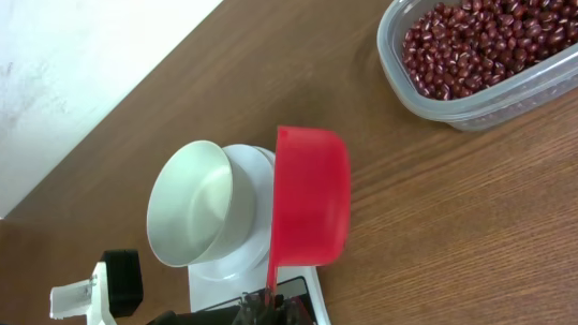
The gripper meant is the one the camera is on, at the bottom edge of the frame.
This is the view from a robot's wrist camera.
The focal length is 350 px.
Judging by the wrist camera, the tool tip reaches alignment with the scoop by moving up.
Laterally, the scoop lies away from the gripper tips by 1 centimetre right.
